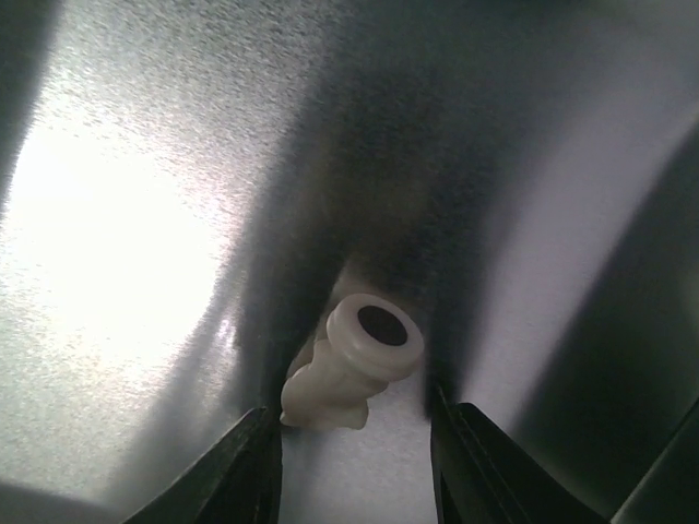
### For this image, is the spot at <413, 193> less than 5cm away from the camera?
No.

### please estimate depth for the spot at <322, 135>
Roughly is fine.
That's 9cm.

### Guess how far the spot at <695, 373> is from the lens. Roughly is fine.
The spot at <695, 373> sits about 10cm away.

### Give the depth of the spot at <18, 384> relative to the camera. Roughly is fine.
Depth: 10cm.

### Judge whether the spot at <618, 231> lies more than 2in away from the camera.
Yes.

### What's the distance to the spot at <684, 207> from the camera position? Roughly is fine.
The camera is 9cm from the spot at <684, 207>.

